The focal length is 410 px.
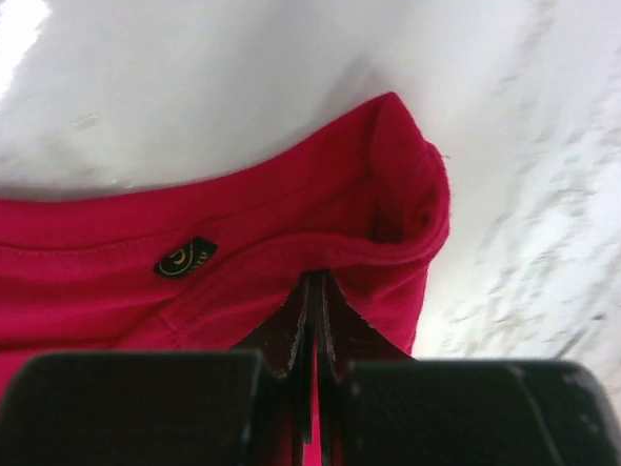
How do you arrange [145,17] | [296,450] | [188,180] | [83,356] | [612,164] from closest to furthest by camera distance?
[83,356]
[296,450]
[145,17]
[188,180]
[612,164]

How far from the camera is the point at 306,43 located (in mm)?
113

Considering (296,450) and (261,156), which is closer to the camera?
(296,450)

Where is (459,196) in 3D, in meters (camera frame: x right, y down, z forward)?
(0.057, -0.014, 0.157)

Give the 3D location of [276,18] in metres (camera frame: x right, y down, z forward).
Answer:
(-0.009, -0.057, 0.108)

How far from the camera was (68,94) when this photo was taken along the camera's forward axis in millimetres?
102

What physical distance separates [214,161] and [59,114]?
4.0cm

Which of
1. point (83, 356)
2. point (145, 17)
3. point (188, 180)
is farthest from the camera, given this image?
point (188, 180)

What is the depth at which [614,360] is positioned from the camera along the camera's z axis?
0.878 ft

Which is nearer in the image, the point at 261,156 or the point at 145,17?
the point at 145,17

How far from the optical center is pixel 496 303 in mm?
197

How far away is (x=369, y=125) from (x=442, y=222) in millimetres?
38

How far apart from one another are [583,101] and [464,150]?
0.053 meters

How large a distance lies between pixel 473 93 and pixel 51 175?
5.15 inches

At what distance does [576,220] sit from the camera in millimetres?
186

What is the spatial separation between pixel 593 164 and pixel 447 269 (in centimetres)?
7.7

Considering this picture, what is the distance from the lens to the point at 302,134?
12.6 cm

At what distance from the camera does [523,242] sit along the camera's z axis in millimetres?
182

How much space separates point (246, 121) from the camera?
0.118 metres

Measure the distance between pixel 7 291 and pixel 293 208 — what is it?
0.277 ft

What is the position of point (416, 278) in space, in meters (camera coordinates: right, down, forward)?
(0.038, 0.016, 0.146)

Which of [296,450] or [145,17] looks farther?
[145,17]

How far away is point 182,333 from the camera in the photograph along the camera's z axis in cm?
13.6
